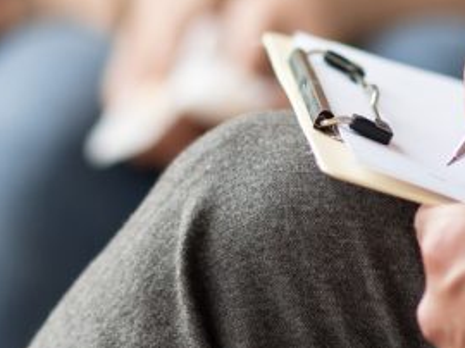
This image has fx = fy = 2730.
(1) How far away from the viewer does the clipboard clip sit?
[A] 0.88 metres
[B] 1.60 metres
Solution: [B]
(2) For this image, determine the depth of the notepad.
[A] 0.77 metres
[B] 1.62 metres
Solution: [B]
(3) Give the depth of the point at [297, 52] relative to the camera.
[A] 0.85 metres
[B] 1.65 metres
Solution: [B]
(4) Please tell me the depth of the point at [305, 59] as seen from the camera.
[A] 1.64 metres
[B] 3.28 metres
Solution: [A]
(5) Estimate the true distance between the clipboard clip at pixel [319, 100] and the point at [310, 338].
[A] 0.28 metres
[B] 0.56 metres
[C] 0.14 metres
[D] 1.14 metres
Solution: [C]
